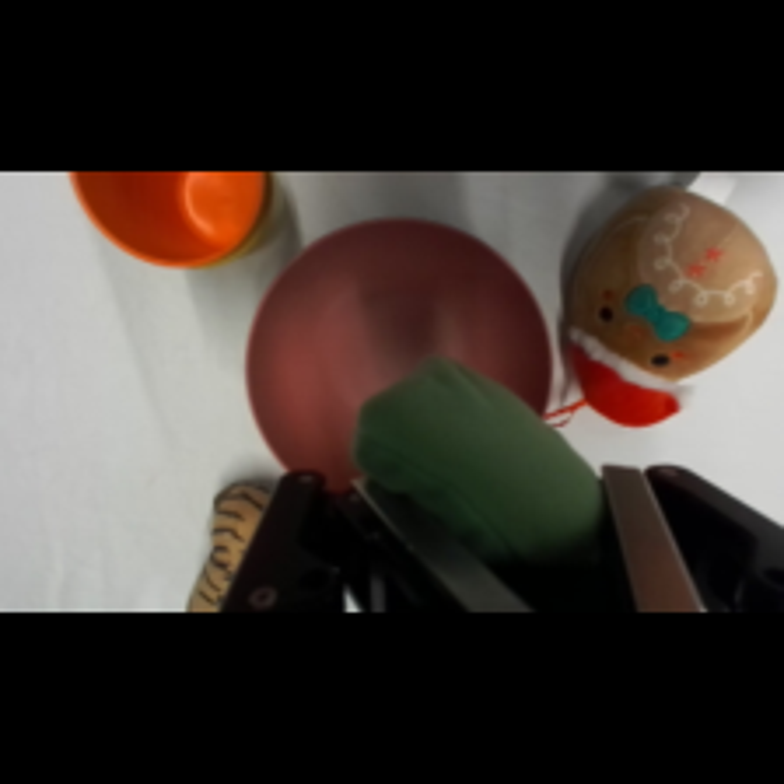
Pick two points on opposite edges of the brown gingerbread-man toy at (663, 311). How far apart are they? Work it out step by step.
Actual size ≈ 9.3 cm
Opposite edges: (593, 244), (715, 361)
Size in pixels = √((715 − 593)² + (361 − 244)²) = 169 px
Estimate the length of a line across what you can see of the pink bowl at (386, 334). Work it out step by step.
Actual size ≈ 16.7 cm
Opposite edges: (250, 395), (524, 287)
Size in pixels = √((524 − 250)² + (395 − 287)²) = 295 px
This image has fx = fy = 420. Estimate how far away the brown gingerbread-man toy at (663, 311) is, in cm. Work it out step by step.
Distance from the camera = focal length × actual size ÷ size in pixels = 420 × 9.3 ÷ 169 = 23.1 cm
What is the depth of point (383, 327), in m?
0.286
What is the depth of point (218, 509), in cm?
29.0
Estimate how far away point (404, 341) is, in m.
0.290
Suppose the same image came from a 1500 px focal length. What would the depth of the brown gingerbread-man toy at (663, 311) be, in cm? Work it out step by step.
Distance from the camera = focal length × actual size ÷ size in pixels = 1500 × 9.3 ÷ 169 = 82.5 cm
